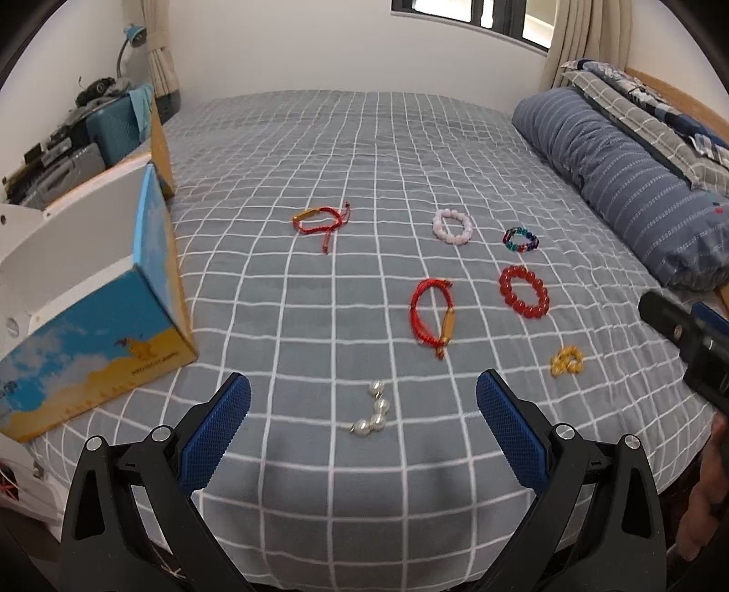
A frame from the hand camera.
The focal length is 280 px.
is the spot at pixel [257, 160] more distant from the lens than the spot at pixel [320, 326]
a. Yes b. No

a

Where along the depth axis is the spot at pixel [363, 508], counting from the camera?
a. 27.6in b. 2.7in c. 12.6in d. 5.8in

d

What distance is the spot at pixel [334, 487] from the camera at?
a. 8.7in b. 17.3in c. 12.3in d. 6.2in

d

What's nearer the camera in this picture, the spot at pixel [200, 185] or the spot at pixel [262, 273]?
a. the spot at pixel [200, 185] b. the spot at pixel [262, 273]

b

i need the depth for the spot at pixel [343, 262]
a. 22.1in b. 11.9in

b

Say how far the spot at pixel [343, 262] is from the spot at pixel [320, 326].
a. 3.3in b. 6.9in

a

